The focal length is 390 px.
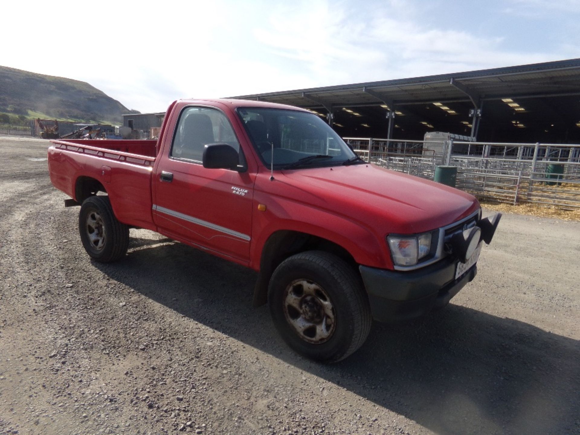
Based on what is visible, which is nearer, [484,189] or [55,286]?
[55,286]

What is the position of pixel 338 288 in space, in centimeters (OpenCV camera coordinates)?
(34, 50, 272)

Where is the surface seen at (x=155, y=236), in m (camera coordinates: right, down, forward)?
(-2.18, 0.30, 6.23)

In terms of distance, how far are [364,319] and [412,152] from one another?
26.7 metres

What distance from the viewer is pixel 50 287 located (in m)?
4.08

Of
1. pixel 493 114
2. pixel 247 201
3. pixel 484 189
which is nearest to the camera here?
pixel 247 201

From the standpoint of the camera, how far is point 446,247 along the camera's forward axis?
2.84 metres

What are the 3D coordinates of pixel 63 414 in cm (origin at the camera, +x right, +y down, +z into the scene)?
(-139, 121, 236)

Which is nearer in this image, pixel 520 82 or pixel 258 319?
pixel 258 319

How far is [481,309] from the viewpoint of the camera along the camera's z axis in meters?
4.06

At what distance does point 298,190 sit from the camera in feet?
9.66

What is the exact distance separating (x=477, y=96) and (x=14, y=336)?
26761 millimetres

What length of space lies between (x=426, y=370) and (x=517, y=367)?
76 cm

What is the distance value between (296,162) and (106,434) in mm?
2395

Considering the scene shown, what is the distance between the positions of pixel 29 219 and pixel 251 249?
5.57m

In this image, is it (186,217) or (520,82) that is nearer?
(186,217)

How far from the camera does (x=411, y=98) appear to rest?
27.5 meters

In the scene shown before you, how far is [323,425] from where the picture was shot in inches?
94.5

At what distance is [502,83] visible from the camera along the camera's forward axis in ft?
70.0

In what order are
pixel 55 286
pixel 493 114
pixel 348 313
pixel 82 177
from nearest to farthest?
pixel 348 313 < pixel 55 286 < pixel 82 177 < pixel 493 114

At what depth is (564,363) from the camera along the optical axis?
10.4 feet

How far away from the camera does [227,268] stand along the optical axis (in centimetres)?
495

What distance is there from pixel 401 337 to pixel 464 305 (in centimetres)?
110
